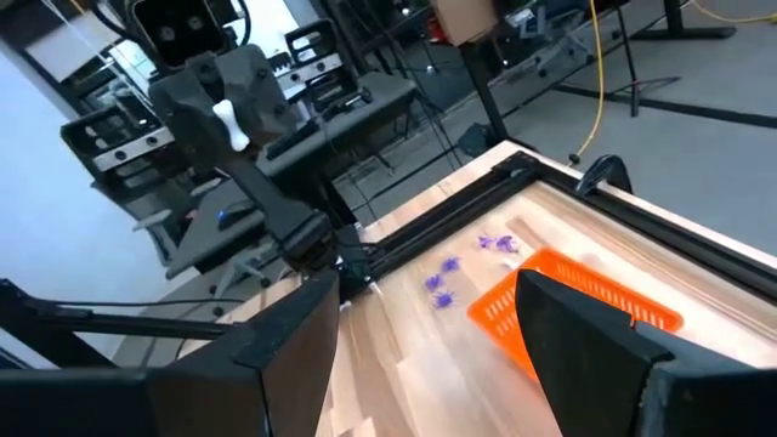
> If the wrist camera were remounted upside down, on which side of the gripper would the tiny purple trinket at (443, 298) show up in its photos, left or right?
left
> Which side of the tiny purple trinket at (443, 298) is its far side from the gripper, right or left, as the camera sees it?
right
